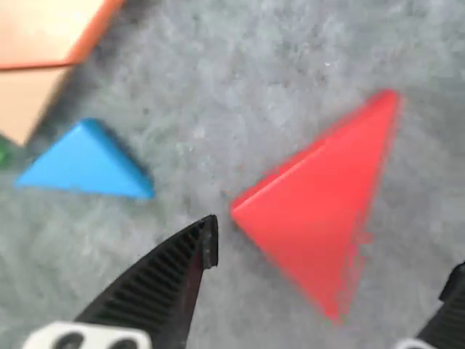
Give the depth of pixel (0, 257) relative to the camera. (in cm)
14.4
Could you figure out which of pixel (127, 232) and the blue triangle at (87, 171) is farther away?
pixel (127, 232)
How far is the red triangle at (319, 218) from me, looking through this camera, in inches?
4.9
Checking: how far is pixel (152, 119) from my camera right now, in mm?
116
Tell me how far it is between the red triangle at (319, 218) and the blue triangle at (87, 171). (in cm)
8.6
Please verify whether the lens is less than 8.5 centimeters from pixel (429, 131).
Nope.
